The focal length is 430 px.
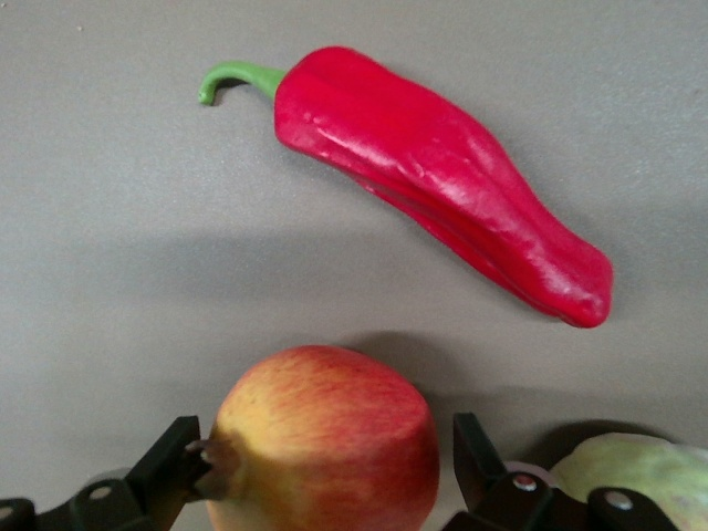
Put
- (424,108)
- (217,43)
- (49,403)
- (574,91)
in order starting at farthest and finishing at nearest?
(49,403) → (217,43) → (574,91) → (424,108)

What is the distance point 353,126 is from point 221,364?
12.9 centimetres

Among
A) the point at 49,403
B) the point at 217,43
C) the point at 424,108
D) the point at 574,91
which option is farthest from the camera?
the point at 49,403

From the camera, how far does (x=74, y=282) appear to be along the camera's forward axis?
0.215 m

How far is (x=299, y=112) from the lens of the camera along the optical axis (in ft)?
0.459

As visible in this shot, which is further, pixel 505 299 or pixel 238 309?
pixel 238 309

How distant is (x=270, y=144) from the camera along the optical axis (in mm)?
179

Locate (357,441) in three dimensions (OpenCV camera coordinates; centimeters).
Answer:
(0.0, 5.0, 12.2)

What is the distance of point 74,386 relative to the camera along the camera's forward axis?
225mm

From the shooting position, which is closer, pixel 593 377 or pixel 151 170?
pixel 593 377

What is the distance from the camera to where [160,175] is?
0.637 feet

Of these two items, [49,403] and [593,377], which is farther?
[49,403]

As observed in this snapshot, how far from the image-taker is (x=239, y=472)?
0.124 meters

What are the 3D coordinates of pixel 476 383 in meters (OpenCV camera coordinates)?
(0.048, 0.047, 0.173)

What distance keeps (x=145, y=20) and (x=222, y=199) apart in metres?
0.085

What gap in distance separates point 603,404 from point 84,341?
0.242 meters

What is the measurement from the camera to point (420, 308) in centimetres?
17.4

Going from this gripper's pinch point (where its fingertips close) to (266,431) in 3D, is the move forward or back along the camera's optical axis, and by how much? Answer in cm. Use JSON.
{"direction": "back", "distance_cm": 4.0}

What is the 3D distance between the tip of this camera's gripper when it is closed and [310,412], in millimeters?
43

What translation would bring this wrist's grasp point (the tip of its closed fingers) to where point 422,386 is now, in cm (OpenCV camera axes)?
(3.8, -1.0, 1.5)

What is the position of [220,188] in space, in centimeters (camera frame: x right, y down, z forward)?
(-6.0, -3.5, 18.8)

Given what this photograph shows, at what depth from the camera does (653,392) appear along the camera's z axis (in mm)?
159

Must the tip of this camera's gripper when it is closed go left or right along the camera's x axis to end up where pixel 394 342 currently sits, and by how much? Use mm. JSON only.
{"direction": "right", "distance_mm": 27}

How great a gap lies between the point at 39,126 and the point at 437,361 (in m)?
0.218

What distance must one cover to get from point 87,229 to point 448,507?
213 millimetres

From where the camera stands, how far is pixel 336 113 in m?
0.135

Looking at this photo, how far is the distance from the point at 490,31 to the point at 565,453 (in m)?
0.164
